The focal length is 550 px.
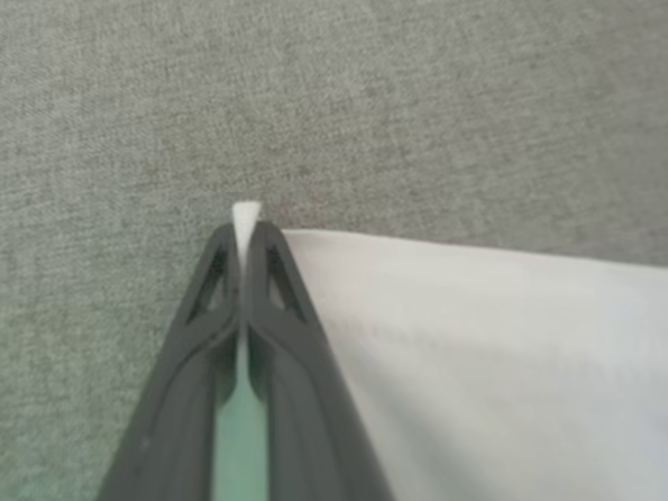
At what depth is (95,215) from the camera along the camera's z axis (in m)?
0.10

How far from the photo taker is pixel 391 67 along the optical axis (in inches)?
3.96

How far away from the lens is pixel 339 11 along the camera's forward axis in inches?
4.07

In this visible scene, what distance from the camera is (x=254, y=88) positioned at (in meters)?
0.10

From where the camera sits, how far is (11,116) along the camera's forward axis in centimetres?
9.6

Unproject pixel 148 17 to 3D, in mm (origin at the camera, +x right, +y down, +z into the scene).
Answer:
(-37, -48, 104)

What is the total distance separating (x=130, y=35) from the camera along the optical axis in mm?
103

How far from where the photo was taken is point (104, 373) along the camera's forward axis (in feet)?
0.28

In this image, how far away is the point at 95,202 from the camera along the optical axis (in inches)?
3.74

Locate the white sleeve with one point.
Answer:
(639,415)
